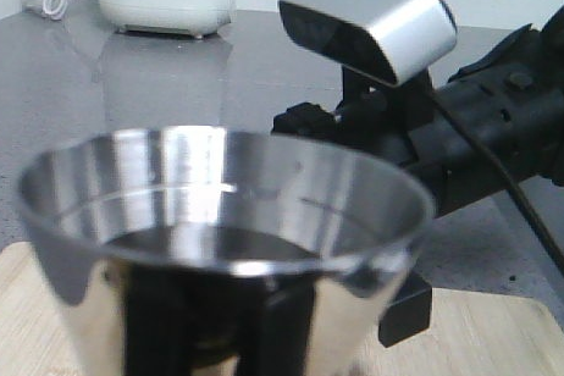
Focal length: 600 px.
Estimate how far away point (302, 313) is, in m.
0.063
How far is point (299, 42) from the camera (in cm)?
25.2
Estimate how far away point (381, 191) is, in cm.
10.1
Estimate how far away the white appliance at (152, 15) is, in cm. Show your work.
True size ~ 19.5 cm
Endpoints: (105, 15), (232, 15)
Size in pixels = 232 - 105 = 127 px
Distance = focal length * true size / size in pixels = 600 * 19.5 / 127 = 92.1 cm
